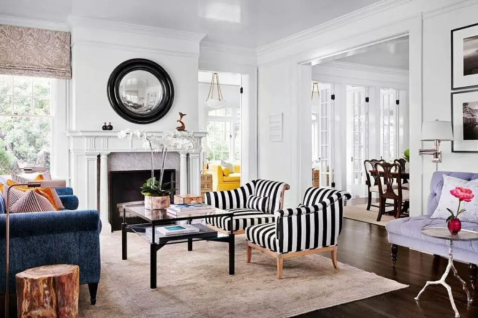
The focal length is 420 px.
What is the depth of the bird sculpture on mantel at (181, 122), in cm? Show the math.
Endpoints: (181, 112), (180, 131)
Actual size ~ 23.5 cm
Size in pixels = sqrt((181 - 180)**2 + (131 - 112)**2) = 19 px
Distance from the camera = focal length * actual size / size in pixels = 420 * 23.5 / 19 = 519.5 cm
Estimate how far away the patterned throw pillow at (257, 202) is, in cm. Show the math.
Endpoints: (246, 202), (268, 204)
Actual size ~ 26.7 cm
Size in pixels = sqrt((268 - 246)**2 + (204 - 202)**2) = 22 px
Distance from the camera = focal length * actual size / size in pixels = 420 * 26.7 / 22 = 509.7 cm
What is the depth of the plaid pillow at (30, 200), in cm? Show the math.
Endpoints: (9, 211), (56, 209)
Actual size ~ 36.8 cm
Size in pixels = sqrt((56 - 9)**2 + (211 - 209)**2) = 47 px
Distance from the camera = focal length * actual size / size in pixels = 420 * 36.8 / 47 = 328.9 cm
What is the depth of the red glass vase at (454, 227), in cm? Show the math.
Endpoints: (454, 218), (454, 234)
Actual size ~ 11.6 cm
Size in pixels = 234 - 218 = 16 px
Distance from the camera = focal length * actual size / size in pixels = 420 * 11.6 / 16 = 304.5 cm
